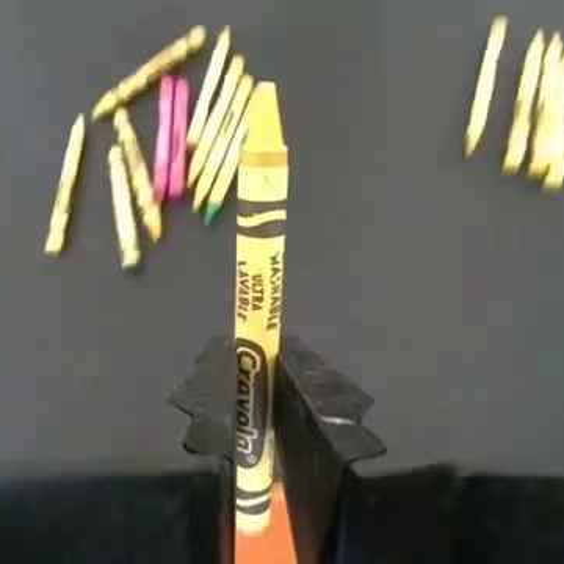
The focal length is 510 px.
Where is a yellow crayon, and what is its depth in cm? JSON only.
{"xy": [188, 44], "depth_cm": 34.1}
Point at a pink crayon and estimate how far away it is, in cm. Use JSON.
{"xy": [182, 93], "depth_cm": 32.8}
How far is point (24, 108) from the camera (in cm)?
34.5
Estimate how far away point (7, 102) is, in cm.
35.0
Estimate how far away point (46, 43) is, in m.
0.365
